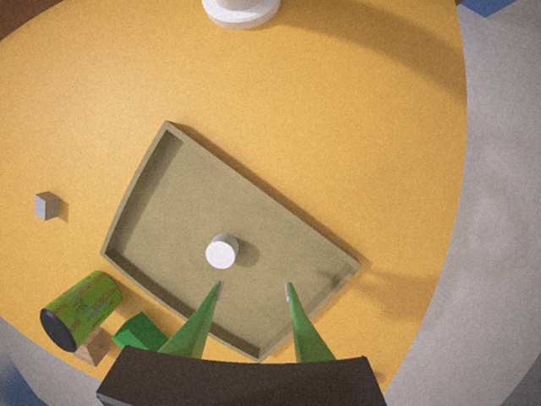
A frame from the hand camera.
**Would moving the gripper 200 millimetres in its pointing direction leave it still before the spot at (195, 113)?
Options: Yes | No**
No

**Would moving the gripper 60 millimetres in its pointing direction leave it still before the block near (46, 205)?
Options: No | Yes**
Yes

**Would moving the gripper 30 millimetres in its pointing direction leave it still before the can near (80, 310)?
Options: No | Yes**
No

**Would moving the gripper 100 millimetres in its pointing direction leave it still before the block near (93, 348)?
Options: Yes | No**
No

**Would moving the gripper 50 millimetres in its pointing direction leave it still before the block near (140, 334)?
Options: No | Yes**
Yes

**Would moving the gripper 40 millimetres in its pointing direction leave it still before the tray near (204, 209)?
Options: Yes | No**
Yes

